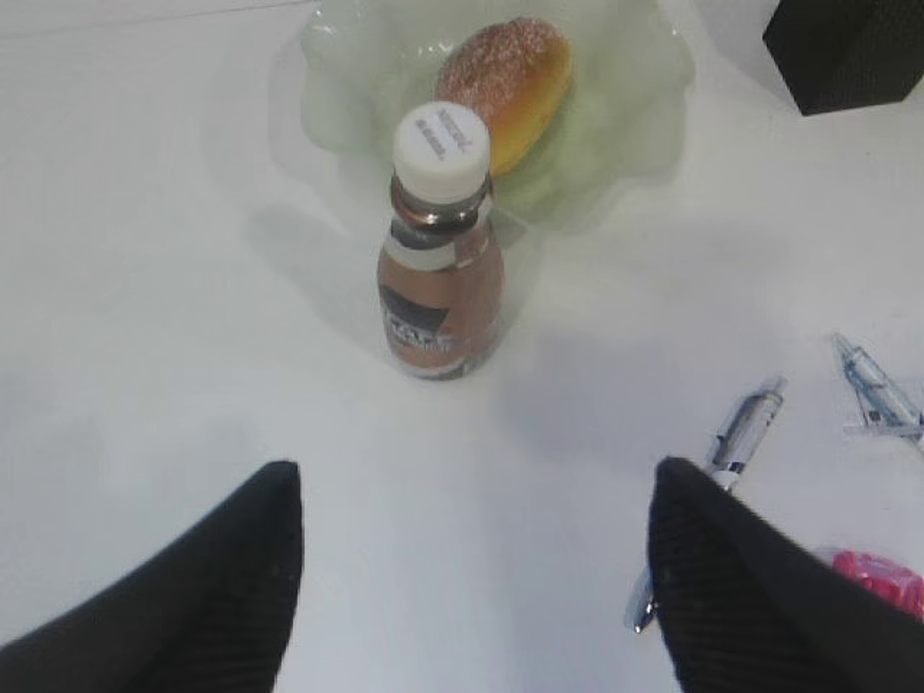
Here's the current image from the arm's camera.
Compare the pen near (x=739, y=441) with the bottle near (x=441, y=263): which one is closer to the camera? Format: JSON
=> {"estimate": "bottle"}
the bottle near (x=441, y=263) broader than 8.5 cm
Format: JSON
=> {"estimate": false}
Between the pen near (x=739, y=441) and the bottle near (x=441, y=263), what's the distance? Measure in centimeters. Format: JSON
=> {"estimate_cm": 18.5}
